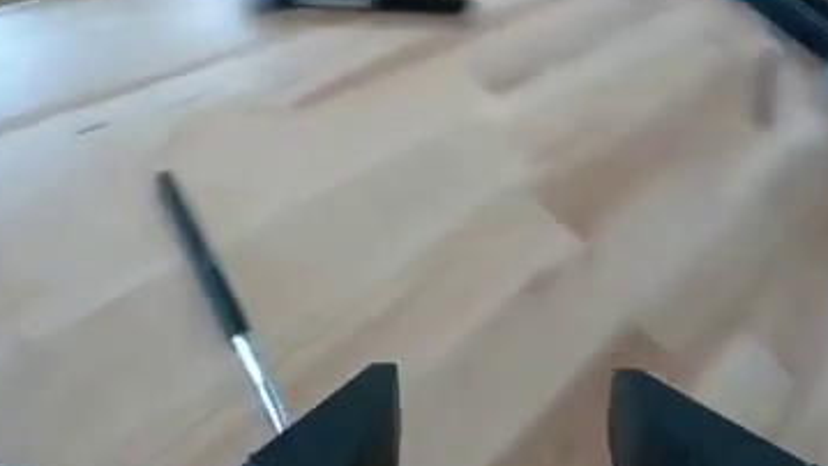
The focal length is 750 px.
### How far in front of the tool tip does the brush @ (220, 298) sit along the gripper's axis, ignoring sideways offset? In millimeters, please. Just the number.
160

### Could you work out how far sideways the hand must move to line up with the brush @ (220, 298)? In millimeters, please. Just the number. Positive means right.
-95

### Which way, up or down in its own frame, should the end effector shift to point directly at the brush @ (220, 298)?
down

